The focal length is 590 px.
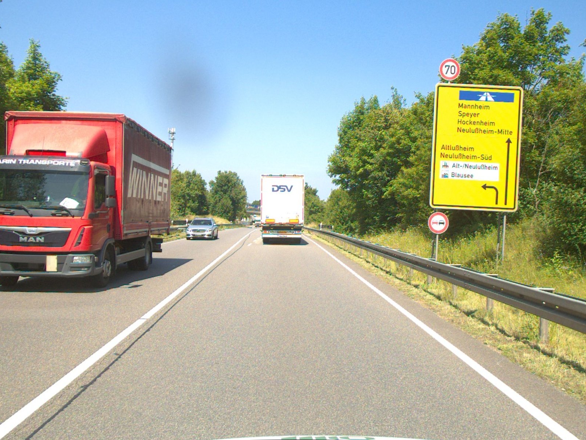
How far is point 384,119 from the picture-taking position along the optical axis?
1779 inches

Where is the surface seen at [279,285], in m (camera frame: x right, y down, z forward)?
(-0.30, 1.44, 13.54)

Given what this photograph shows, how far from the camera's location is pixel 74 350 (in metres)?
6.73

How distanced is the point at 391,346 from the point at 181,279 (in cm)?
825

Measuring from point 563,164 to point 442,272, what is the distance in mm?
6238

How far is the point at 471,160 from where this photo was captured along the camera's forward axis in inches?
669

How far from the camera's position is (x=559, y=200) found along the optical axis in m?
15.4

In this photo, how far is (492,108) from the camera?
16948 millimetres

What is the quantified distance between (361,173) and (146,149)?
3134cm

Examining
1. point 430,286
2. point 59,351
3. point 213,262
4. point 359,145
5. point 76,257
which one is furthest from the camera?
point 359,145

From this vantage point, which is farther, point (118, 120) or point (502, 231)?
point (502, 231)

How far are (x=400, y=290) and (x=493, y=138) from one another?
6216mm

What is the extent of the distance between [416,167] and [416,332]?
85.6 feet

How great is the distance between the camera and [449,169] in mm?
16990

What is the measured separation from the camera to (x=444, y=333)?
8.22 m

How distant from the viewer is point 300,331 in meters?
8.02

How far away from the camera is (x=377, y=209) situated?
45.6 m

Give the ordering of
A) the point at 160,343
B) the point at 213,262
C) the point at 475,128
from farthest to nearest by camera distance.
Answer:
the point at 213,262 > the point at 475,128 > the point at 160,343

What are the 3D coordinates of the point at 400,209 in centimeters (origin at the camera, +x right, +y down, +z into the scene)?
(763, -75, 4202)

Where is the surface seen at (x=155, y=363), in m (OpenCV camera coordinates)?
(-1.44, 1.44, 6.21)

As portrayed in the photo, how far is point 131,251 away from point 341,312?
761 centimetres

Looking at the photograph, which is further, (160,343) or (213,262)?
(213,262)
